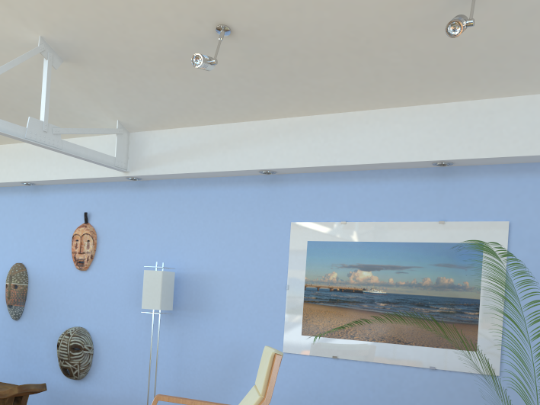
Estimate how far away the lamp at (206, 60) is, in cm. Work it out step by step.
Edge pixels: (229, 27), (195, 68)
Physical span: about 31.2 cm
Span in the image = sqrt((229 - 195)^2 + (68 - 27)^2) = 53 px
Focal length: about 680 px
Distance from the camera = focal length * physical span / span in the image = 680 * 31.2 / 53 = 400.3 cm
